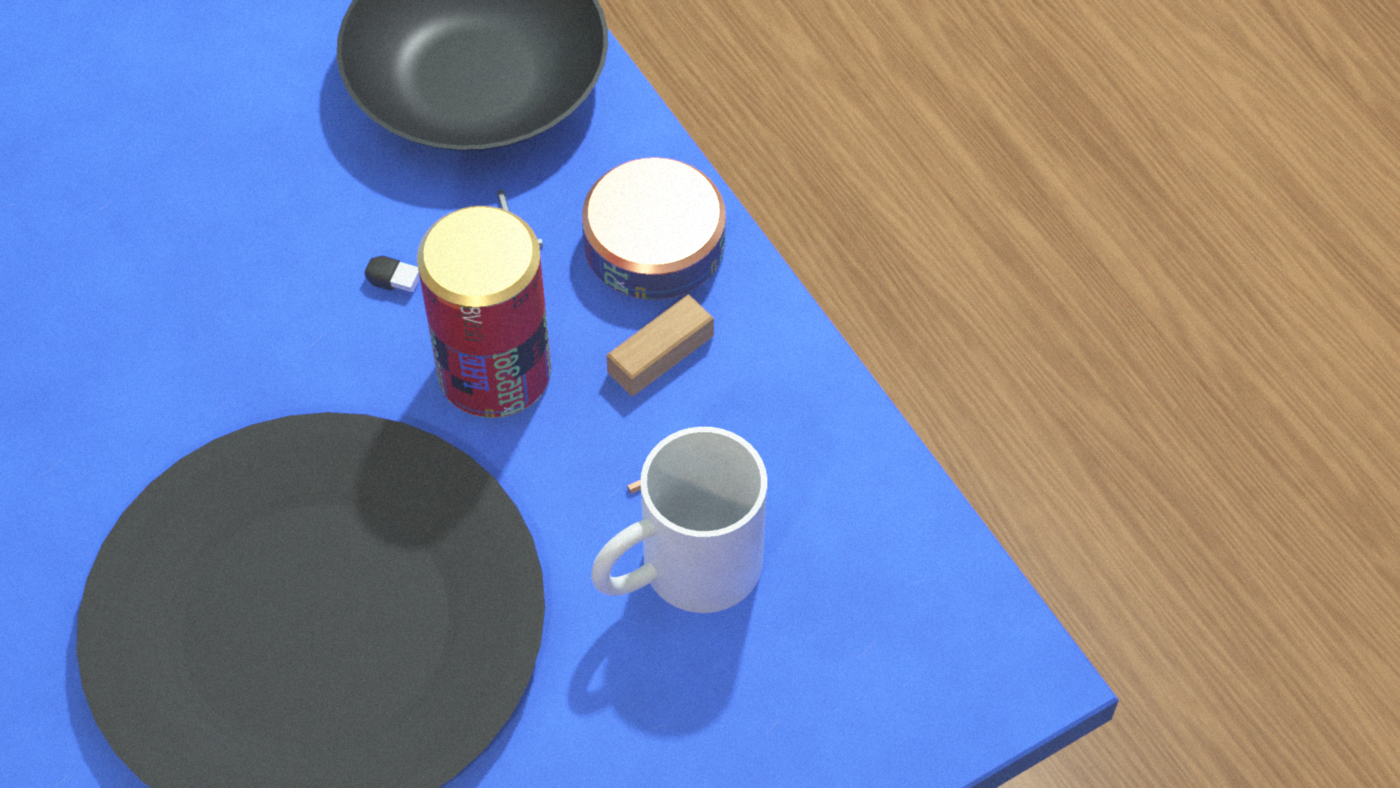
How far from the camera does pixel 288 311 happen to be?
4.411ft

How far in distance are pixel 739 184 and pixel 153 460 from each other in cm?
105.1

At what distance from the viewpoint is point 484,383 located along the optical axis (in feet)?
4.17

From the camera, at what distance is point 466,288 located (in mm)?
1206

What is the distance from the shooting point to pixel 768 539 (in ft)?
4.15

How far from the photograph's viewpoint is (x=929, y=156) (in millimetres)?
2270

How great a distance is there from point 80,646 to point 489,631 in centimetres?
21.7

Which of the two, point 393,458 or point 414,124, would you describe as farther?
point 414,124

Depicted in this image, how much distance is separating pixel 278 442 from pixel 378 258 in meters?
0.14

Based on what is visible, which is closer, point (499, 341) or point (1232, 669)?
point (499, 341)

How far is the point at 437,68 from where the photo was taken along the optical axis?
1.44m

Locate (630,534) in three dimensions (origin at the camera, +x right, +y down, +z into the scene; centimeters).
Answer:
(-3.6, 7.3, 117.9)

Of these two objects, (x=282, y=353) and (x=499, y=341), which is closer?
(x=499, y=341)

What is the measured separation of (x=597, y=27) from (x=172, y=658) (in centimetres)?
47.4

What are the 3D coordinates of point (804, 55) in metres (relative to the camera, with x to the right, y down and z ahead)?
(0.107, -0.348, 2.339)

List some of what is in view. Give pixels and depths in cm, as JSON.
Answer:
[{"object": "bowl", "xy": [471, 66], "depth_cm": 143.8}, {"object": "plate", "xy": [311, 611], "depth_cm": 123.7}]

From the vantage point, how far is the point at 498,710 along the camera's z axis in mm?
1194

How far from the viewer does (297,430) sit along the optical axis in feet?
4.21
